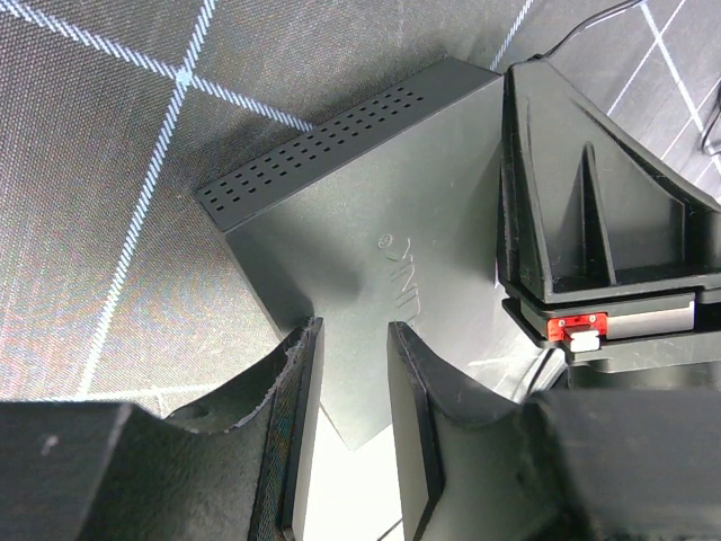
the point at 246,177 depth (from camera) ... 13 centimetres
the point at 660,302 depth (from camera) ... 14 centimetres
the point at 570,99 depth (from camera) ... 14 centimetres
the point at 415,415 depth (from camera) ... 8 centimetres
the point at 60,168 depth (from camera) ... 11 centimetres
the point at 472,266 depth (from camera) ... 18 centimetres
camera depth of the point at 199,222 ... 13 centimetres
